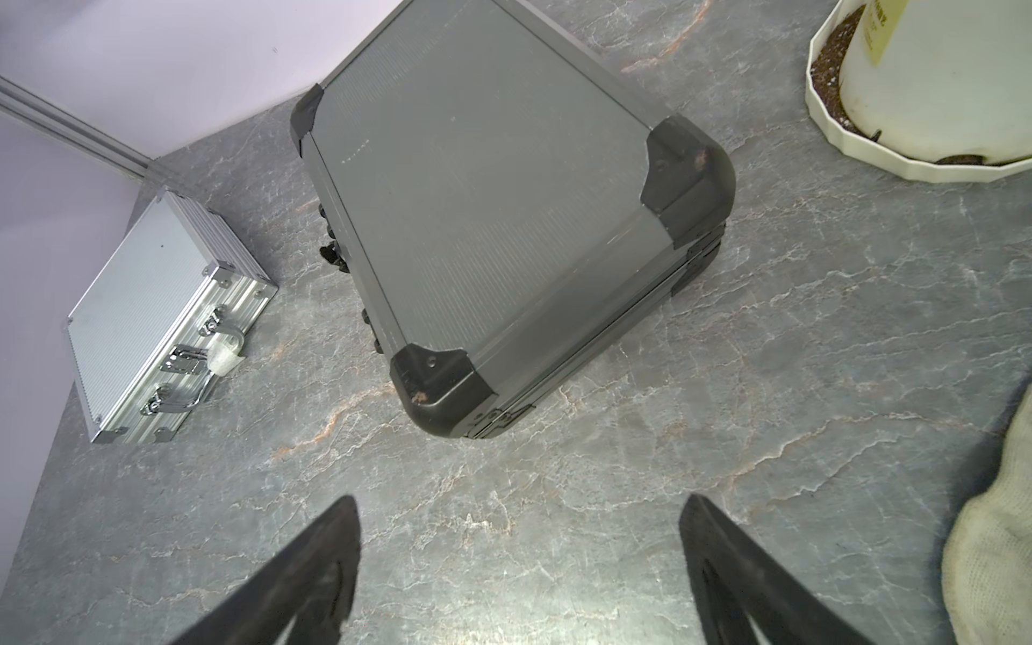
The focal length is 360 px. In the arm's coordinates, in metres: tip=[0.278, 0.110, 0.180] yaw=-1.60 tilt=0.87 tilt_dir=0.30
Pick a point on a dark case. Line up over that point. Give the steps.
Dark case: pixel (485, 184)
Spot straight below the gripper: (608, 481)
Error right in the image ≈ -0.048 m
Error up in the image ≈ 0.159 m
Image right, in the arm's axes = (cos(yaw), sin(yaw)) = (cos(-1.60), sin(-1.60)) = (-0.029, -1.000)
Image up, in the arm's axes = (-sin(yaw), cos(yaw)) = (1.000, -0.029)
Move = error right × image right + error up × image up = -0.048 × (-0.029, -1.000) + 0.159 × (1.000, -0.029) = (0.160, 0.043) m
Goal = tip + move = (0.278, 0.110) + (0.160, 0.043) = (0.438, 0.153) m
Length of the move = √(0.160² + 0.043²) = 0.166 m
Lined up before the move (within 0.02 m)? 0.166 ≥ 0.02, so no
